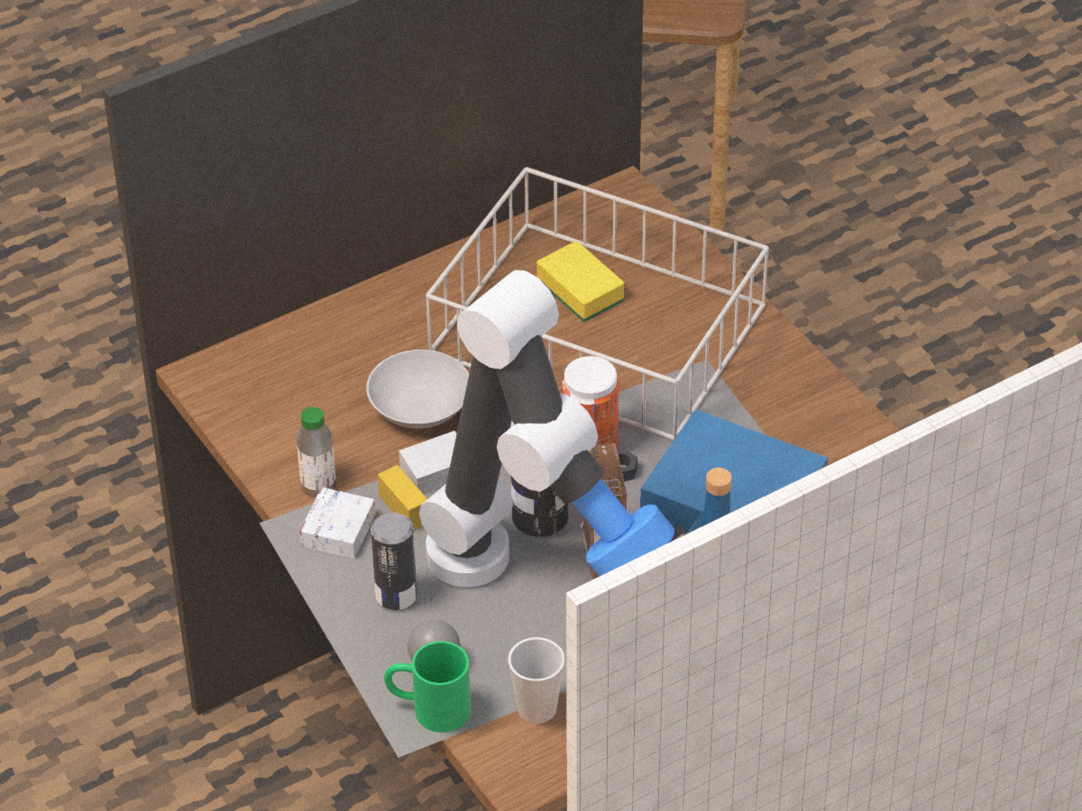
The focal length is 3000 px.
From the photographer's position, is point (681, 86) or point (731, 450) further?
point (681, 86)

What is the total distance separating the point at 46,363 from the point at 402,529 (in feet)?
5.39

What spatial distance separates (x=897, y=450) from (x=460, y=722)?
742 mm

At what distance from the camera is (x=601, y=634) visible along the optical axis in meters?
3.14

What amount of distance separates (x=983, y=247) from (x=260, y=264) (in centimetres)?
174.9

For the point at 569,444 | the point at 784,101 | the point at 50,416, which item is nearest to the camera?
the point at 569,444

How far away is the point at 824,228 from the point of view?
5.45 m

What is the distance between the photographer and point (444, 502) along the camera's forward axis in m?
3.77

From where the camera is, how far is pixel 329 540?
387.5 cm

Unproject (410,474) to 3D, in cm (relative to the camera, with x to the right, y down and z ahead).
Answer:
(-17.2, 9.1, 396.2)

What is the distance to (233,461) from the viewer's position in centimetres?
401.2

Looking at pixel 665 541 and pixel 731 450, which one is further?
pixel 731 450

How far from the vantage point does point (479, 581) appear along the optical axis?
384.2 cm

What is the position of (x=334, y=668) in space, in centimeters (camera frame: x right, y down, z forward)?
(-32.5, 41.4, 473.0)

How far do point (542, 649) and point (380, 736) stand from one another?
3.323ft

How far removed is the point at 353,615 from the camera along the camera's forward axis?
3819mm

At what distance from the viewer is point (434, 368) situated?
4.10 m

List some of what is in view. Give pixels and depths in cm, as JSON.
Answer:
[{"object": "box", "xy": [337, 523], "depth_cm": 389.0}]
